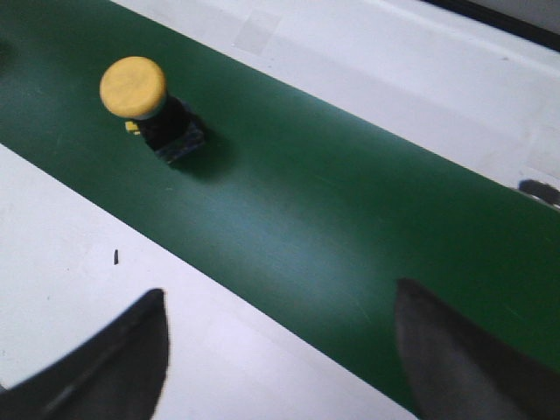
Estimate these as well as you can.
[INFO] point [168, 47] depth estimate (mm): 340
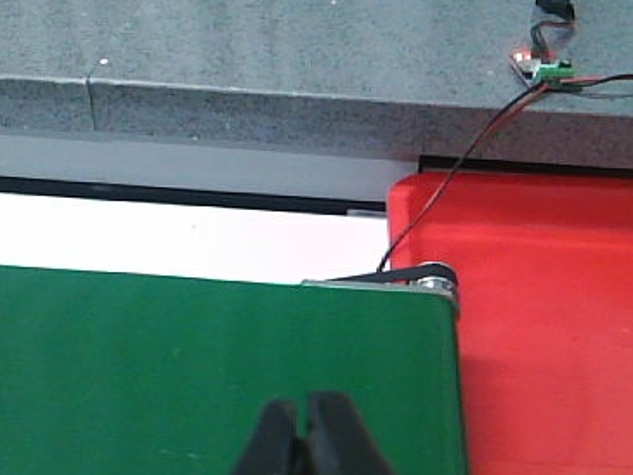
[INFO] point [13, 371] depth estimate (mm): 375
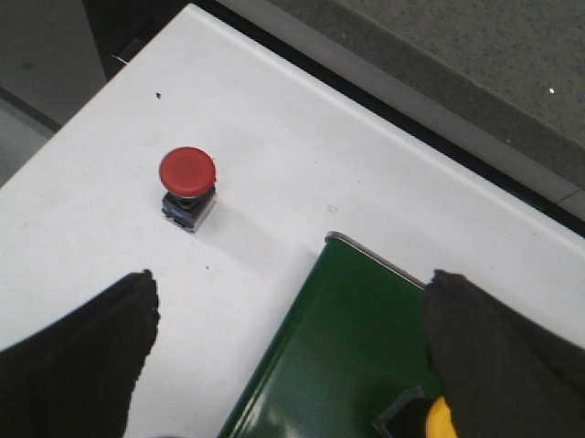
[INFO] point [526, 324] depth estimate (mm): 84
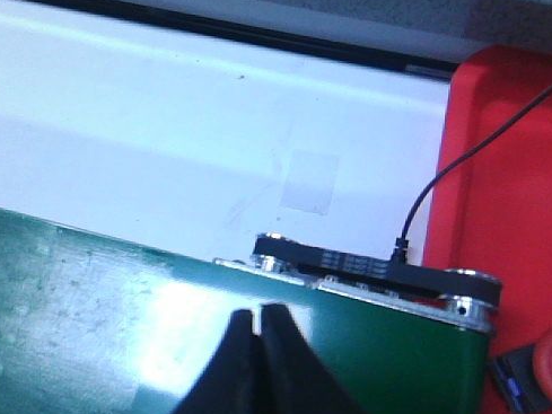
[INFO] point [309, 214] depth estimate (mm): 338
